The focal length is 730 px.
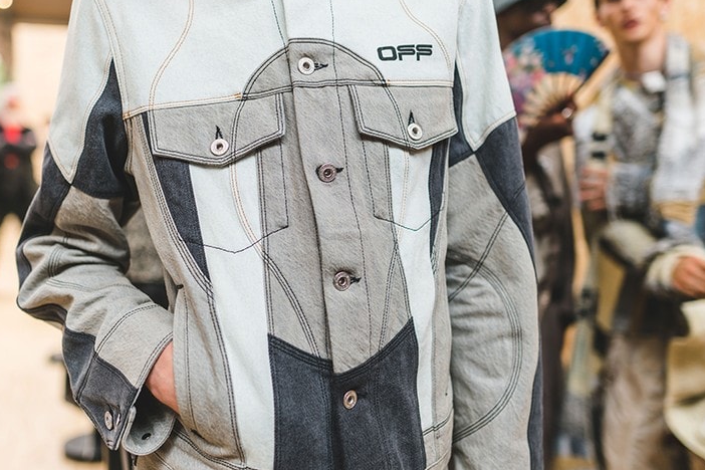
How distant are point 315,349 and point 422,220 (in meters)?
0.20

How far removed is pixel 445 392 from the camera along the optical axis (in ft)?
3.06

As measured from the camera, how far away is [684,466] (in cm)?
235

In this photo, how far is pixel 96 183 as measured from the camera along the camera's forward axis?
2.82 ft

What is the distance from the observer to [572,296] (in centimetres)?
260

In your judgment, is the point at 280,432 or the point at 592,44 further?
the point at 592,44

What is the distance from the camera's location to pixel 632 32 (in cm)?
230

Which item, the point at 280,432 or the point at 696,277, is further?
the point at 696,277

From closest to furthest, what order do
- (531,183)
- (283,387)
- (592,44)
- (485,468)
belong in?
(283,387) < (485,468) < (592,44) < (531,183)

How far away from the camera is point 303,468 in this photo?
81 centimetres

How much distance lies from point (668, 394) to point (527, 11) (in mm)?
1263

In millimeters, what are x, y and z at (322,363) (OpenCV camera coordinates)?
(-33, 141, 809)

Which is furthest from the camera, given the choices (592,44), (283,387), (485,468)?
(592,44)

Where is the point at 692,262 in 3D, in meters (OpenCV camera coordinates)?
(0.88, 0.07, 1.94)

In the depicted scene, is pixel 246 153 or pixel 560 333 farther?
pixel 560 333

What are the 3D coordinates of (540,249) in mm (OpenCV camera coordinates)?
(597, 45, 2359)

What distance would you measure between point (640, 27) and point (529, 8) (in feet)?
1.14

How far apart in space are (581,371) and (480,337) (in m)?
1.63

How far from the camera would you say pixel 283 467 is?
31.8 inches

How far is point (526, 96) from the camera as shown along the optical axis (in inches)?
77.2

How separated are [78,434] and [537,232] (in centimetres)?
252

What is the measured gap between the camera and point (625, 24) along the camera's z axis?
2310 mm

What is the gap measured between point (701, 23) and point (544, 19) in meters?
0.96
